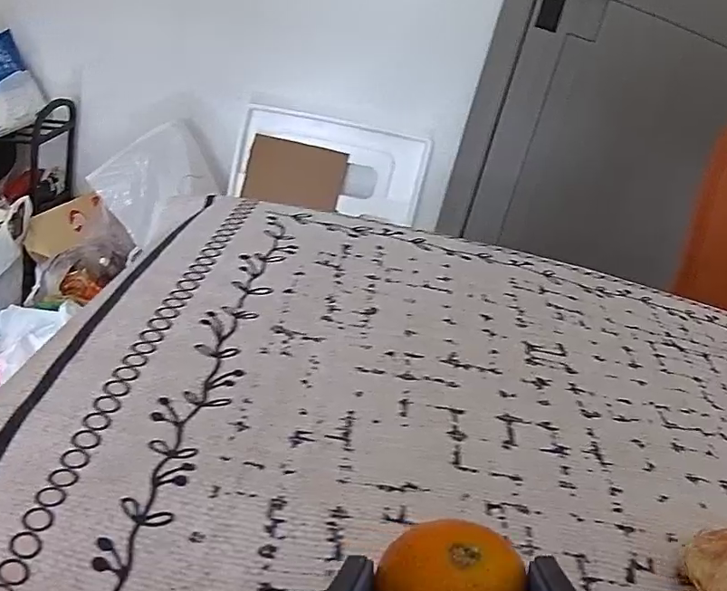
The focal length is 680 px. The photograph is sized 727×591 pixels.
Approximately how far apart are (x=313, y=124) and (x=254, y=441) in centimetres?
144.6

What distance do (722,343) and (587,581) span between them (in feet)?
0.953

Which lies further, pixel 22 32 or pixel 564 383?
pixel 22 32

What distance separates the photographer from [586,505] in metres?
0.242

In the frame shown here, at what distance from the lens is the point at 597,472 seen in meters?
0.261

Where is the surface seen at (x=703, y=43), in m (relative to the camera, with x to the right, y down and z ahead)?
(0.803, -0.660, 1.446)

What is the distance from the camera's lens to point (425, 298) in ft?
1.244

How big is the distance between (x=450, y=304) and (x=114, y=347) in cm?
18.6

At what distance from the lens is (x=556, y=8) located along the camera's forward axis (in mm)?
1456

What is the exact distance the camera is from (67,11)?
5.012 feet

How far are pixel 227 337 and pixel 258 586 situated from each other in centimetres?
14.1

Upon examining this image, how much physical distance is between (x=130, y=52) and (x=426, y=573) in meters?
1.712

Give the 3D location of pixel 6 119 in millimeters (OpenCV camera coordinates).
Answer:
(-865, -456, 1441)

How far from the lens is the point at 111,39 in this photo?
155.9cm

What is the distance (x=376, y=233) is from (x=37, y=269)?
1.299m

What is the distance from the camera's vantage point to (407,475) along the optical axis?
0.790ft

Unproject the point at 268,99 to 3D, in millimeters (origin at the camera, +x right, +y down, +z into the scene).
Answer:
(-239, -484, 1606)

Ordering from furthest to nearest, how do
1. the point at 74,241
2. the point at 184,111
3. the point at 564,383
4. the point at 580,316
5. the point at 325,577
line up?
the point at 184,111, the point at 74,241, the point at 580,316, the point at 564,383, the point at 325,577

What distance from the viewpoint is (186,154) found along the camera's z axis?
1.486 m

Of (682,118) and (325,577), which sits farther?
(682,118)

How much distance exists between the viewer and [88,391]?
0.249m

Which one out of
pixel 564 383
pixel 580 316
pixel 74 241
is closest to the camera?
pixel 564 383

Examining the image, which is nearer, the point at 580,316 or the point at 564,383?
the point at 564,383
